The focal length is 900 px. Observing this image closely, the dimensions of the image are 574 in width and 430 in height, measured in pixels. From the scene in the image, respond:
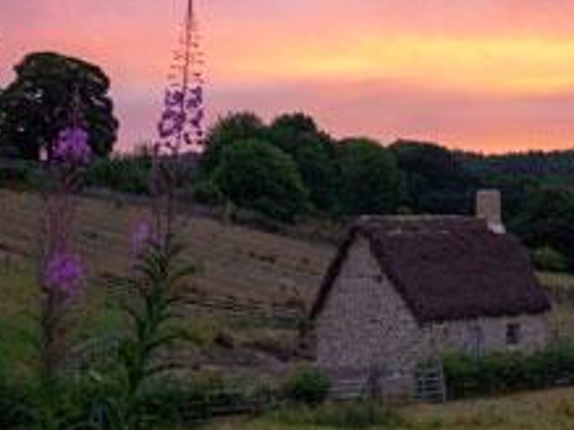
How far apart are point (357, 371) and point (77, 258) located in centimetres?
2238

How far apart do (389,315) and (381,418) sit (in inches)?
275

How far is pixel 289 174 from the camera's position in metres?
65.9

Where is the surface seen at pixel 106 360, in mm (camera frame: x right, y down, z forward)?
(-815, 674, 4360)

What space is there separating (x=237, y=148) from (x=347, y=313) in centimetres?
3448

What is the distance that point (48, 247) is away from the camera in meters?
4.14

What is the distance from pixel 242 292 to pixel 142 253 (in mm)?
34021

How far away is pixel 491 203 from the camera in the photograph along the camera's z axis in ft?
123

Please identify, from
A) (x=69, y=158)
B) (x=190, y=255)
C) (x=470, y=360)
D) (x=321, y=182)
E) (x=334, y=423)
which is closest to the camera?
(x=69, y=158)

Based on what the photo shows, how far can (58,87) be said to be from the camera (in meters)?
4.34

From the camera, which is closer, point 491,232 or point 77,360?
point 77,360

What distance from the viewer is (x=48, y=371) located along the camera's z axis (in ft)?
12.7

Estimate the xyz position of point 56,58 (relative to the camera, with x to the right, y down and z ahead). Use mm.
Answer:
(-9698, -6708, 40845)

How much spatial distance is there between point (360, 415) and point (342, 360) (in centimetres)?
822

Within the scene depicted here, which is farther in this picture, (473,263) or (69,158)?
(473,263)

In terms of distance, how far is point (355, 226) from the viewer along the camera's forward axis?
29.1m

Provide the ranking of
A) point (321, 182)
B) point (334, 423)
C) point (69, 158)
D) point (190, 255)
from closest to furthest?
point (69, 158) < point (334, 423) < point (190, 255) < point (321, 182)

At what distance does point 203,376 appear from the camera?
2469 centimetres

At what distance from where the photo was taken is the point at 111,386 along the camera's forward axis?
410 centimetres

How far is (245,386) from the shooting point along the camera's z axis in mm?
23803

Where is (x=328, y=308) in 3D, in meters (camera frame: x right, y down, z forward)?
(1.47, 3.14, 30.49)

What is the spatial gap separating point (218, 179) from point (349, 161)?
21.4 metres
